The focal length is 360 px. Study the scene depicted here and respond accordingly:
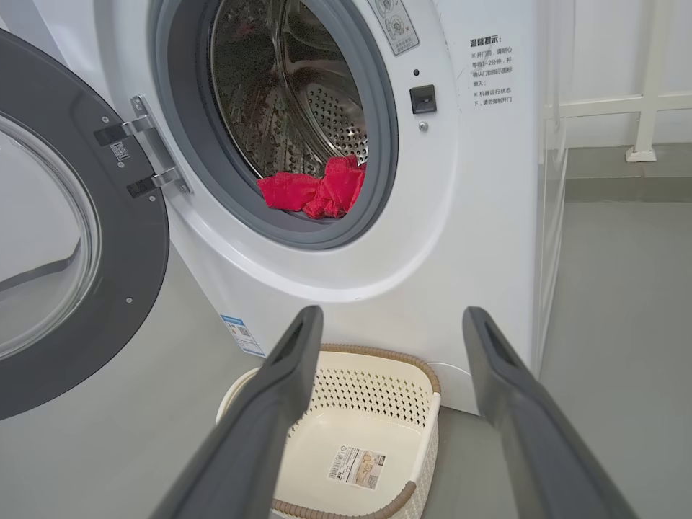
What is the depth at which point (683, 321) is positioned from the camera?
0.579 metres

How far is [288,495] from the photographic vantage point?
0.532 metres

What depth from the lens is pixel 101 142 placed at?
507 mm

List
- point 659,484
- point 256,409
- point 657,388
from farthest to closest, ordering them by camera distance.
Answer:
1. point 657,388
2. point 659,484
3. point 256,409

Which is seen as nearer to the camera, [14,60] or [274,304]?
[14,60]

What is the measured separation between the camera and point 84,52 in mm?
495

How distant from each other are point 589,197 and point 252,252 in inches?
38.95

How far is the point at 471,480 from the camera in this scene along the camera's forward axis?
471 millimetres

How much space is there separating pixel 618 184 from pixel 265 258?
3.289ft

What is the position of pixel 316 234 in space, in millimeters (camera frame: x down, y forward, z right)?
(-33, 503, -41)

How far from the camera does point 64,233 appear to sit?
19.16 inches

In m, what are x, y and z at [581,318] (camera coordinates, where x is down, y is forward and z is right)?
(0.117, 0.658, 0.470)

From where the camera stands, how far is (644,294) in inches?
26.00

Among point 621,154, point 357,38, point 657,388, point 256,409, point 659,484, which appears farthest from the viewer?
point 621,154

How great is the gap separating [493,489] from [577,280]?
0.518m

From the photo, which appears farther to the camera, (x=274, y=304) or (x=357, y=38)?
(x=274, y=304)

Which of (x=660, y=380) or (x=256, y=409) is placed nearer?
(x=256, y=409)

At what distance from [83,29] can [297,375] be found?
22.94 inches

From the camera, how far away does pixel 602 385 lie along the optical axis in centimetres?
52.7

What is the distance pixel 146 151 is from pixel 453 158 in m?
0.450

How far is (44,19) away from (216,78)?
0.212m

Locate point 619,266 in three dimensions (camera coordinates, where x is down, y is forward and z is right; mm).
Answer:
(13, 750, 625)

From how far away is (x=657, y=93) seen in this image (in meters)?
0.913
